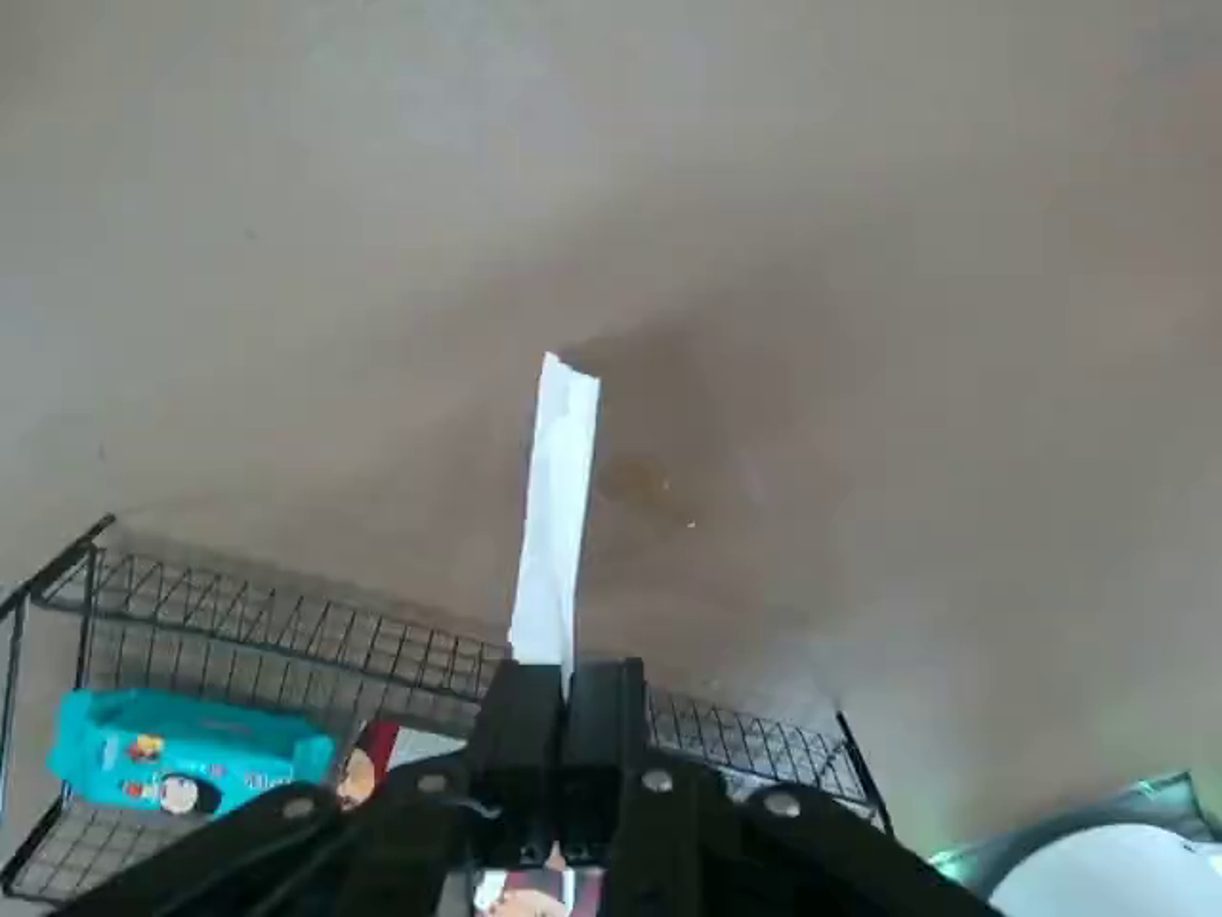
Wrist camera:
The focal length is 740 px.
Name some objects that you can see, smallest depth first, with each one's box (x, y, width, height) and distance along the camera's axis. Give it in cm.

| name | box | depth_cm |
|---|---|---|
| black wire rack | [0, 518, 892, 386] | 30.6 |
| red and white package | [336, 716, 128, 92] | 37.5 |

